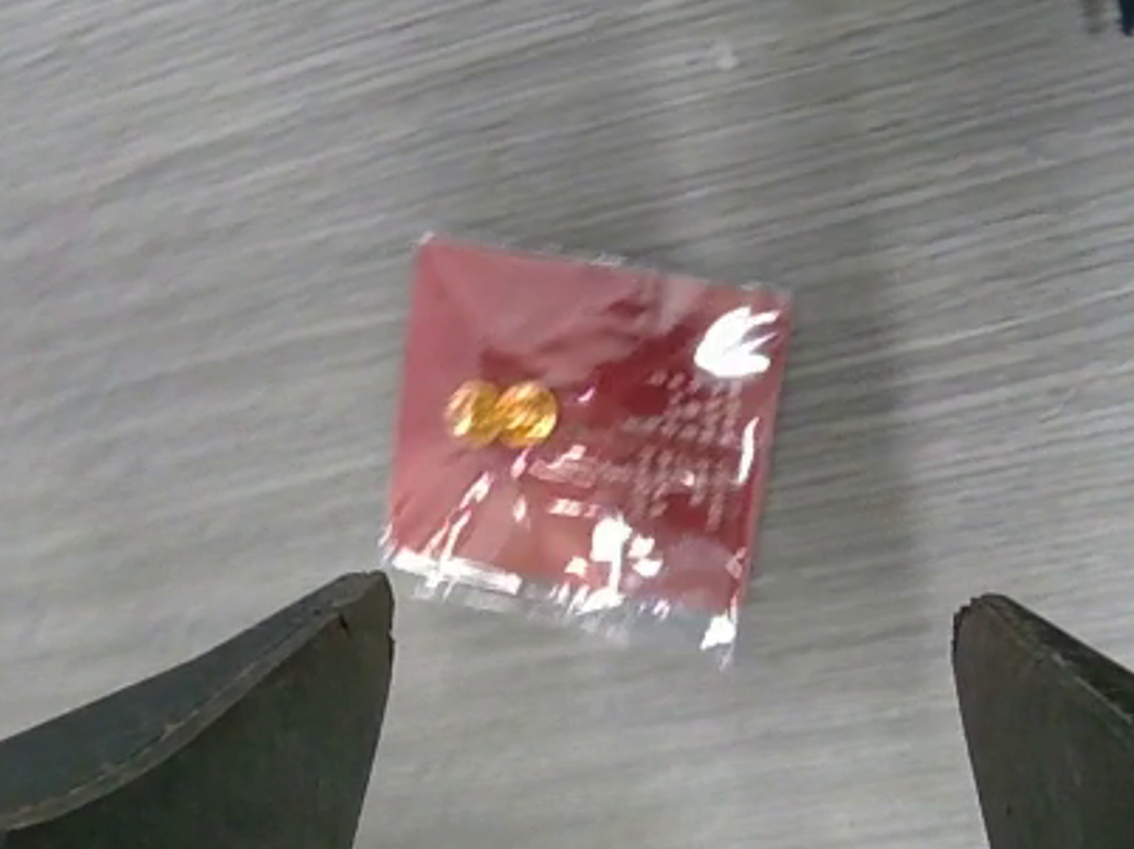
Question: The small red packet: how wide?
A. 0.138 metres
B. 0.276 metres
C. 0.070 metres
D. 0.035 metres
Answer: C

Question: what depth is the small red packet at
A. 0.103 metres
B. 0.783 metres
C. 0.202 metres
D. 0.398 metres
Answer: C

